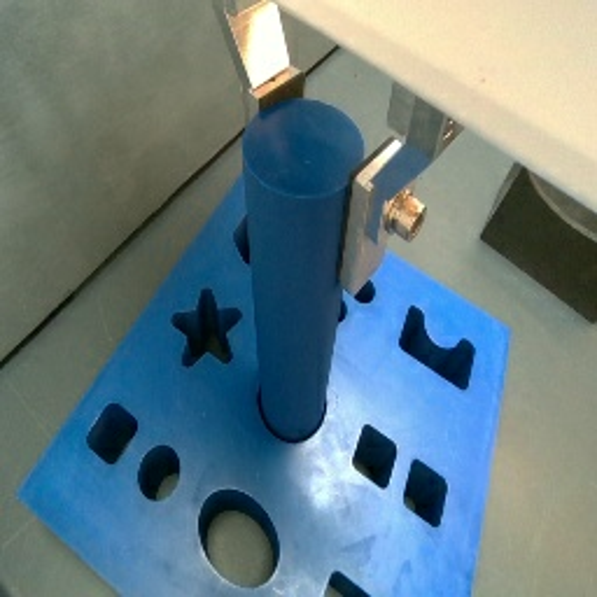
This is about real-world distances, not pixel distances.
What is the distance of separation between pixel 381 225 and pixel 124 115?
0.912 feet

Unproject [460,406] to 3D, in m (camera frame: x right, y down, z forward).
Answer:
(0.111, 0.052, 0.238)

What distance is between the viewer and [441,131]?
0.308ft

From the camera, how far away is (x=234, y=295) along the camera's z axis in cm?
25.5

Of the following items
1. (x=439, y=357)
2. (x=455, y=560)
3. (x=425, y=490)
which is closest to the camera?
(x=455, y=560)

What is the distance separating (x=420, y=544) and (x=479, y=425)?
0.072 meters

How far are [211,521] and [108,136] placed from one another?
242 mm

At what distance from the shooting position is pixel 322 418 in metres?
0.222

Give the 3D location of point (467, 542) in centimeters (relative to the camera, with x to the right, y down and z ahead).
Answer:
(10.0, 10.2, 20.4)

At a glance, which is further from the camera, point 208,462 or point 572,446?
point 572,446

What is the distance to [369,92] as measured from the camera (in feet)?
1.502

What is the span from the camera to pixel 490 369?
0.252m

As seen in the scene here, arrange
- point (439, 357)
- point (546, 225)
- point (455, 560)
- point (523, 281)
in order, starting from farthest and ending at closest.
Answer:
1. point (523, 281)
2. point (546, 225)
3. point (439, 357)
4. point (455, 560)

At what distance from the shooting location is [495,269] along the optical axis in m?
0.358

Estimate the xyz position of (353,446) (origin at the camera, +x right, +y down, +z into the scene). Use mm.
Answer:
(37, 66, 220)

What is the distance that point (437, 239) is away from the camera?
0.366 m

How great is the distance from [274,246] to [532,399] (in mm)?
284

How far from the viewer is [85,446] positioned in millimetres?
203

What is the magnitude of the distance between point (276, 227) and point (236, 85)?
31.3 centimetres

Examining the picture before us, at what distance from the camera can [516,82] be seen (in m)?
0.063

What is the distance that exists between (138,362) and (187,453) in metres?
0.055

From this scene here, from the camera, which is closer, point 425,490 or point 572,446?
point 425,490

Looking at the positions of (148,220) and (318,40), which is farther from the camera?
(318,40)
